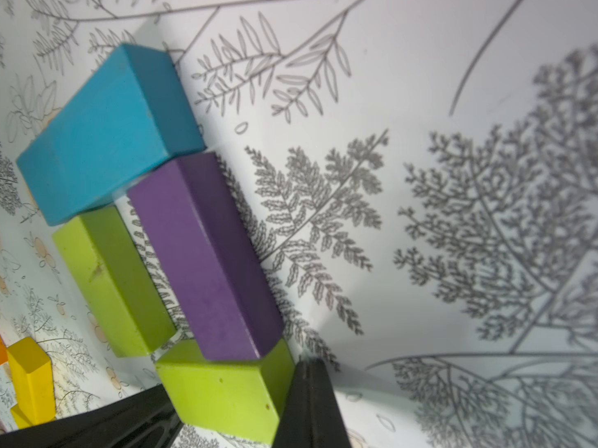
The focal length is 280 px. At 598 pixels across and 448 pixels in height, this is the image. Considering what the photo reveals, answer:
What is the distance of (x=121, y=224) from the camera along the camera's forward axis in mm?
118

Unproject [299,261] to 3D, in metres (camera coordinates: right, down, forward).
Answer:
(0.000, 0.011, 0.085)

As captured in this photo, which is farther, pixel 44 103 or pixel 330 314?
pixel 44 103

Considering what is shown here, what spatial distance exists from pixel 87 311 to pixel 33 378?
11.5cm

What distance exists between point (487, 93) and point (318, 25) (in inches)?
1.50

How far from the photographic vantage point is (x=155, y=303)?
12.1cm

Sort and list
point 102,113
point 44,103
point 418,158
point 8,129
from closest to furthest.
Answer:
point 418,158
point 102,113
point 44,103
point 8,129

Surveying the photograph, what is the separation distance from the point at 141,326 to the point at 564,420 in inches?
5.41

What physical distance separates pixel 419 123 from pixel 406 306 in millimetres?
44

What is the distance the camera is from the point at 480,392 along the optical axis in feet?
0.24

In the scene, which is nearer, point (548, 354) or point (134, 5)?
point (548, 354)

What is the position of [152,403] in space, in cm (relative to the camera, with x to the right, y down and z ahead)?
(-6.2, 7.1, 12.0)

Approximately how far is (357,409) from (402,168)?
76mm

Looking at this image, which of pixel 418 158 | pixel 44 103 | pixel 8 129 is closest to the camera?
pixel 418 158

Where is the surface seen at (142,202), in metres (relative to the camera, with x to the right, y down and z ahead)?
(-0.048, -0.006, 0.086)

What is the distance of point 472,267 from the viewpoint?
0.207 feet

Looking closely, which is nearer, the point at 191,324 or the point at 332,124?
the point at 332,124

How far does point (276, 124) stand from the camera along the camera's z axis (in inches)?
2.92

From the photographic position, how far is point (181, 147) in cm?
7.8

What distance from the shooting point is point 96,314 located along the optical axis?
4.99 inches

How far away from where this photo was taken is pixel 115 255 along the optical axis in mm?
113

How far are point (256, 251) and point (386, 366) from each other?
0.05m

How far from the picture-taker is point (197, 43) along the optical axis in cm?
7.7
